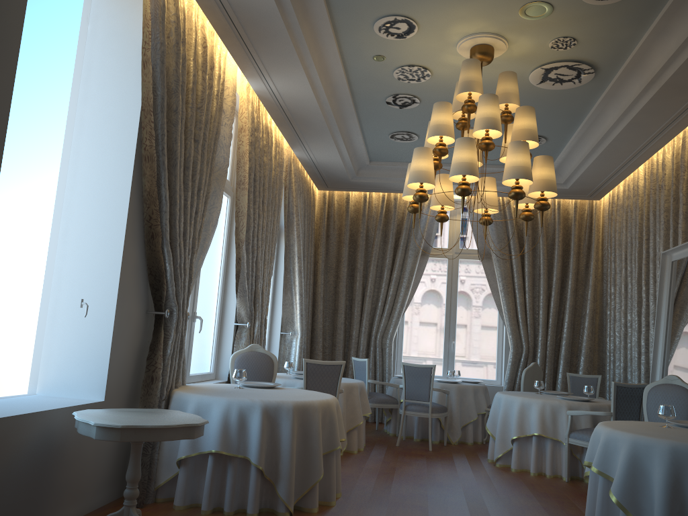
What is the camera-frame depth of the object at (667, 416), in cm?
458.5
